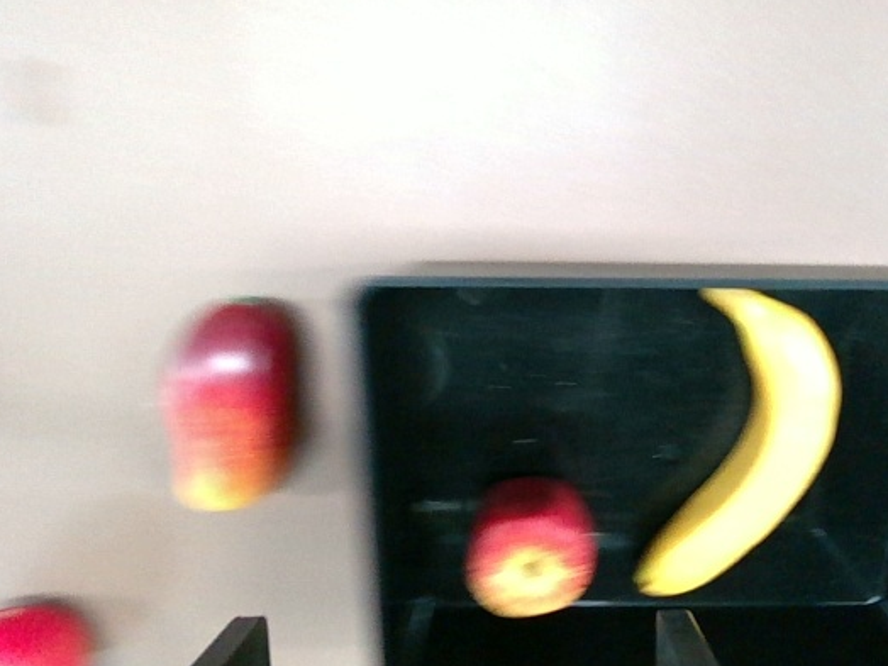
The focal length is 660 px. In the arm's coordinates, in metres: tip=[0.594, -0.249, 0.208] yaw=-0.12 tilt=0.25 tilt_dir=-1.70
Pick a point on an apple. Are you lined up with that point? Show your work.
Apple: pixel (531, 555)
Where the gripper would land: (490, 362)
Offset right in the picture ≈ 0.021 m
Offset up in the picture ≈ -0.087 m
Picture right, in the arm's axes = (cos(yaw), sin(yaw)) = (cos(-0.12), sin(-0.12)) = (0.993, -0.120)
Picture up, in the arm's axes = (-sin(yaw), cos(yaw)) = (0.120, 0.993)
Move = offset right · picture right + offset up · picture up = 0.021 · (0.993, -0.120) + (-0.087) · (0.120, 0.993) = (0.010, -0.089) m
Target = tip + move = (0.594, -0.249) + (0.010, -0.089) = (0.604, -0.338) m
Length of the move = √(0.010² + (-0.089)²) = 0.090 m
Lined up (within 0.02 m)? 0.090 ≥ 0.02, so no
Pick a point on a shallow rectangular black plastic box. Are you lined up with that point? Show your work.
Shallow rectangular black plastic box: pixel (885, 605)
Where the gripper would land: (490, 362)
Offset right in the picture ≈ 0.244 m
Offset up in the picture ≈ -0.161 m
Picture right, in the arm's axes = (cos(yaw), sin(yaw)) = (cos(-0.12), sin(-0.12)) = (0.993, -0.120)
Picture up, in the arm's axes = (-sin(yaw), cos(yaw)) = (0.120, 0.993)
Move = offset right · picture right + offset up · picture up = 0.244 · (0.993, -0.120) + (-0.161) · (0.120, 0.993) = (0.223, -0.189) m
Target = tip + move = (0.594, -0.249) + (0.223, -0.189) = (0.817, -0.438) m
Length of the move = √(0.223² + (-0.189)²) = 0.292 m
Lined up (within 0.02 m)? 0.292 ≥ 0.02, so no
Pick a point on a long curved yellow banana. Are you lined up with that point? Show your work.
Long curved yellow banana: pixel (771, 465)
Where the gripper would land: (490, 362)
Offset right in the picture ≈ 0.153 m
Offset up in the picture ≈ -0.052 m
Picture right, in the arm's axes = (cos(yaw), sin(yaw)) = (cos(-0.12), sin(-0.12)) = (0.993, -0.120)
Picture up, in the arm's axes = (-sin(yaw), cos(yaw)) = (0.120, 0.993)
Move = offset right · picture right + offset up · picture up = 0.153 · (0.993, -0.120) + (-0.052) · (0.120, 0.993) = (0.146, -0.070) m
Target = tip + move = (0.594, -0.249) + (0.146, -0.070) = (0.740, -0.319) m
Length of the move = √(0.146² + (-0.070)²) = 0.162 m
Lined up (within 0.02 m)? 0.162 ≥ 0.02, so no
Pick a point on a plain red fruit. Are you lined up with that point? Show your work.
Plain red fruit: pixel (229, 377)
Where the gripper would land: (490, 362)
Offset right in the picture ≈ -0.125 m
Offset up in the picture ≈ 0.011 m (measured in the arm's xy plane; from this camera angle, the point appears below the landing spot)
Picture right, in the arm's axes = (cos(yaw), sin(yaw)) = (cos(-0.12), sin(-0.12)) = (0.993, -0.120)
Picture up, in the arm's axes = (-sin(yaw), cos(yaw)) = (0.120, 0.993)
Move = offset right · picture right + offset up · picture up = -0.125 · (0.993, -0.120) + 0.011 · (0.120, 0.993) = (-0.123, 0.026) m
Target = tip + move = (0.594, -0.249) + (-0.123, 0.026) = (0.471, -0.223) m
Length of the move = √((-0.123)² + 0.026²) = 0.126 m
Lined up (within 0.02 m)? 0.126 ≥ 0.02, so no
